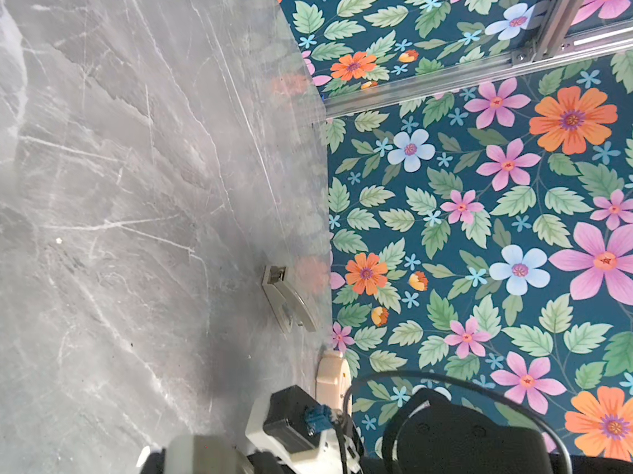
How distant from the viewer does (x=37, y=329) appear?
5.67 inches

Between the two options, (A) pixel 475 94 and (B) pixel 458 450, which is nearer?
(B) pixel 458 450

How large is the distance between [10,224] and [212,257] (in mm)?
188

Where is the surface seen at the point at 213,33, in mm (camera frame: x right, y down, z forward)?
(-100, -183, 357)

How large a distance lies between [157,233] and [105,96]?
8.6 cm

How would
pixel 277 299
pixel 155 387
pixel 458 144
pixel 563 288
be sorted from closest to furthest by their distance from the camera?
1. pixel 155 387
2. pixel 277 299
3. pixel 563 288
4. pixel 458 144

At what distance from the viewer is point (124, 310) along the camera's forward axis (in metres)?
0.202

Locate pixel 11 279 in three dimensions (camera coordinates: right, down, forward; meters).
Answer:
(-0.130, 0.017, 0.133)

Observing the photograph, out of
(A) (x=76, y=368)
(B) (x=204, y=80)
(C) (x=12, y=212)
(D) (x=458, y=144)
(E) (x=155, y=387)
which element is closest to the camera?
(C) (x=12, y=212)

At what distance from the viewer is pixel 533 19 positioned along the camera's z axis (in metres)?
0.791

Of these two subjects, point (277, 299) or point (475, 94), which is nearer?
point (277, 299)

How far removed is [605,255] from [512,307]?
0.156 meters

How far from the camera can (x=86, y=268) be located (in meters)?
0.176

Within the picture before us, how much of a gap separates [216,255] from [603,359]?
73.7 centimetres

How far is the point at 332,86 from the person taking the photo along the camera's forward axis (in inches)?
34.54

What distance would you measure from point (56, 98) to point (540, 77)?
910 millimetres

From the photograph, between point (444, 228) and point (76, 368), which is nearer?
point (76, 368)

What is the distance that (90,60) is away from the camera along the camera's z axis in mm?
192

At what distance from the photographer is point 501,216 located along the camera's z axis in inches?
33.32

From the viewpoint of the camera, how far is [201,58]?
1.062 ft

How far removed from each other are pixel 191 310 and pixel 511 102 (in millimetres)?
811

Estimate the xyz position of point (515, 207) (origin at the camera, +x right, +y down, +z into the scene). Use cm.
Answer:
(35.7, -4.8, 84.3)

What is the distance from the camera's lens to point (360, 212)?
2.988 ft
